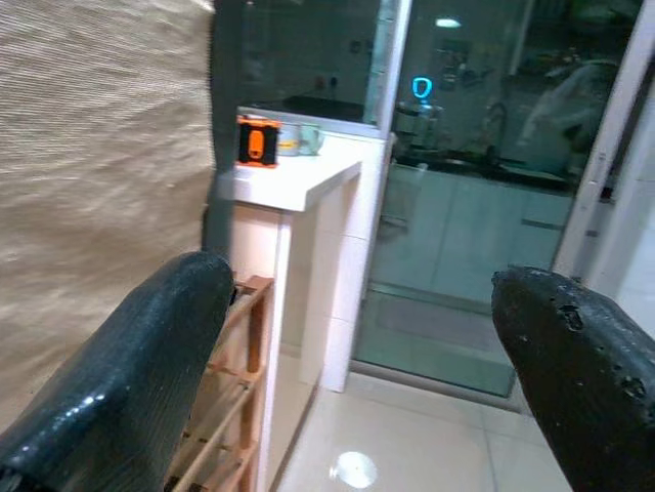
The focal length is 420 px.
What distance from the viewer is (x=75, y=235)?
28.6cm

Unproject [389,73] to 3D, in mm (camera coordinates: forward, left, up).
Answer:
(1036, -154, 423)

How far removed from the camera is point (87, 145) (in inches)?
11.09

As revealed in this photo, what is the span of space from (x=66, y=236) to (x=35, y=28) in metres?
0.126

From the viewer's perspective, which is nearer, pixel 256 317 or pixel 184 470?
pixel 184 470

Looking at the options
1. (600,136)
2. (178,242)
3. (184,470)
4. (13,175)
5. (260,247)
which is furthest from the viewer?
(600,136)

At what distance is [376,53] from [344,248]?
50.1cm

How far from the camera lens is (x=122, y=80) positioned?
302mm

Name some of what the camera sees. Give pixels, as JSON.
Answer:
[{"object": "white counter", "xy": [296, 185]}]

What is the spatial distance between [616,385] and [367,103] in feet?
3.548

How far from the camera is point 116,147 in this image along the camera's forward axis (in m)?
0.307

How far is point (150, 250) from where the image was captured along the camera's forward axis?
1.214 ft

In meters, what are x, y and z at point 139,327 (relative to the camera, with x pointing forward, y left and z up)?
(0.064, 0.029, -0.013)

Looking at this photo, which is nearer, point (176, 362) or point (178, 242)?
point (176, 362)

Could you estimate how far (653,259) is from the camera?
953 mm

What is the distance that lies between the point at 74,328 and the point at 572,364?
32.1 cm

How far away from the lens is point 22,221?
0.247 metres

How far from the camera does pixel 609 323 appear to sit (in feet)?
0.221
